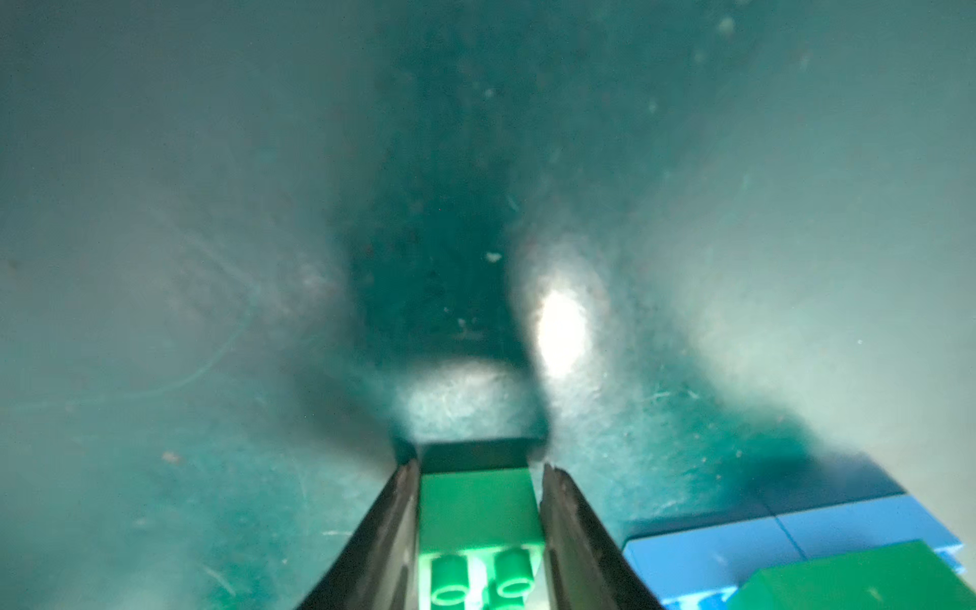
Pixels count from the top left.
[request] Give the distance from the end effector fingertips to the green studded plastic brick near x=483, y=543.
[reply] 1.8 centimeters
